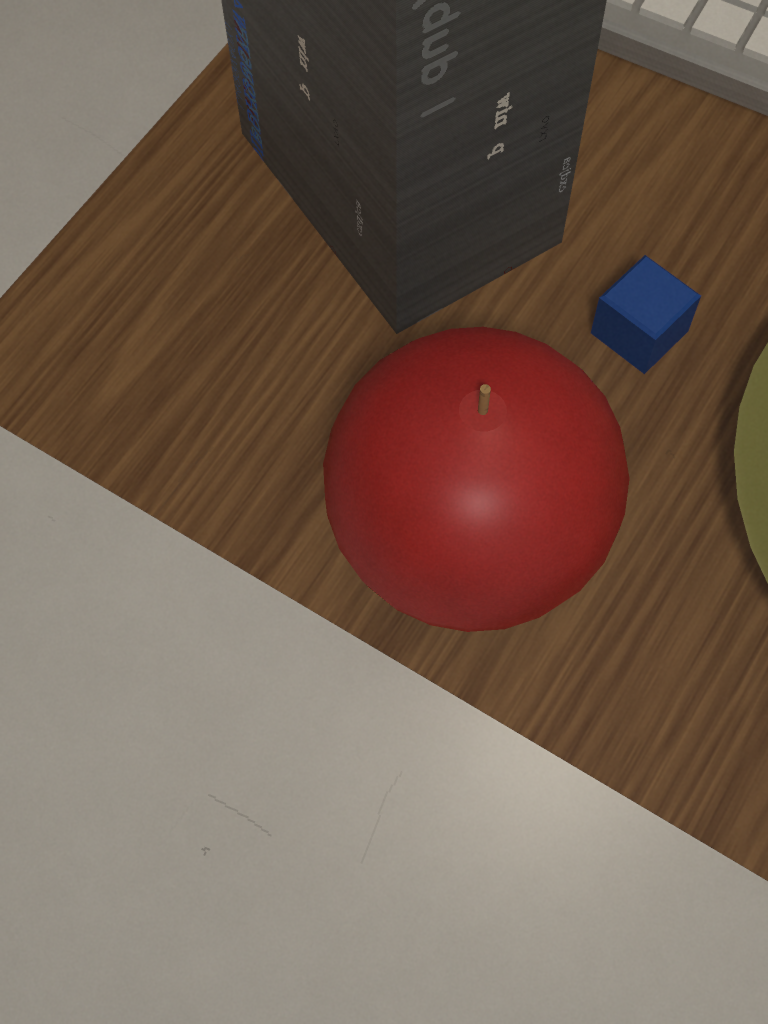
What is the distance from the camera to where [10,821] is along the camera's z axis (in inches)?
13.83

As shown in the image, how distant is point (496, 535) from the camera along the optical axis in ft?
1.031

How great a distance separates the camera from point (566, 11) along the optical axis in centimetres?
33.0

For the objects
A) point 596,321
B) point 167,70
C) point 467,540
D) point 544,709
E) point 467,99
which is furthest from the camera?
point 167,70

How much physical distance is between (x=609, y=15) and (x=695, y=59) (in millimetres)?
34

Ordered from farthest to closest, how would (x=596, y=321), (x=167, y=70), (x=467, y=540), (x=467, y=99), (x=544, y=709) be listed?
1. (x=167, y=70)
2. (x=596, y=321)
3. (x=544, y=709)
4. (x=467, y=99)
5. (x=467, y=540)

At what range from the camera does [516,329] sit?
415 mm

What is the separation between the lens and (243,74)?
1.356 ft

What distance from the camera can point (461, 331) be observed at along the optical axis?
340 mm

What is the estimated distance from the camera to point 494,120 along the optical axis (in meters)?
0.350

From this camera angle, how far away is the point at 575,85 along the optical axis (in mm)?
359

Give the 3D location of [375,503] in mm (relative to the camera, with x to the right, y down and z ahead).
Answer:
(-2, -2, 322)

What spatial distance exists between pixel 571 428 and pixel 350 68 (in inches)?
4.24

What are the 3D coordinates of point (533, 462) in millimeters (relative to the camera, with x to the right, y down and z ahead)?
(36, -12, 314)

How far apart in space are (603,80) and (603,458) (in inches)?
7.53

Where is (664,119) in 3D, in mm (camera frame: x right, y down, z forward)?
(96, -134, 450)

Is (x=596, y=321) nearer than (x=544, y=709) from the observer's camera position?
No

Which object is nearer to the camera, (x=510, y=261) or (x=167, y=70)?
(x=510, y=261)

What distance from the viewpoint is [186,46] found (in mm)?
467

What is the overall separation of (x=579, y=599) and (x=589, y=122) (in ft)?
0.573

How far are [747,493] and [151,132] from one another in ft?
0.769

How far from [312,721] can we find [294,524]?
0.060 meters
